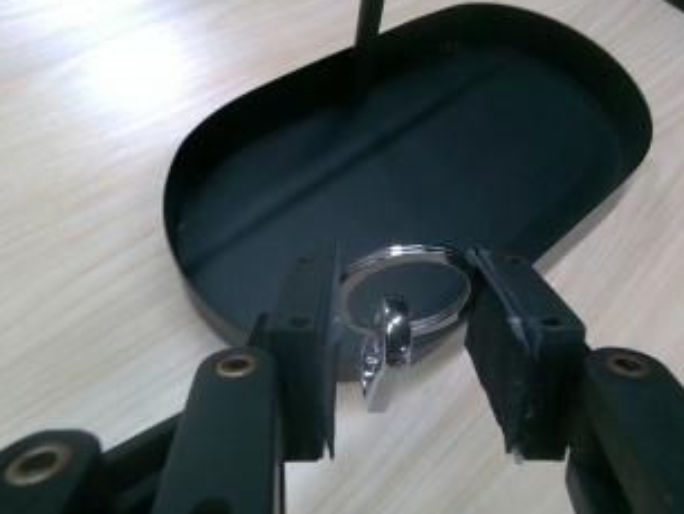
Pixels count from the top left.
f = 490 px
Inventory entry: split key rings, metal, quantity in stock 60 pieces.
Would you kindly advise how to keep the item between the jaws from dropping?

Keep a steady grip on it

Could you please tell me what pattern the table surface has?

Light wood grain

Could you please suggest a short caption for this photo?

Gripper holding a metal ring

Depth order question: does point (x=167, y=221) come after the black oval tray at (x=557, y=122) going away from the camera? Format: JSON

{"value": false}

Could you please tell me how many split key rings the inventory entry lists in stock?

The entry lists 60 pieces in stock.

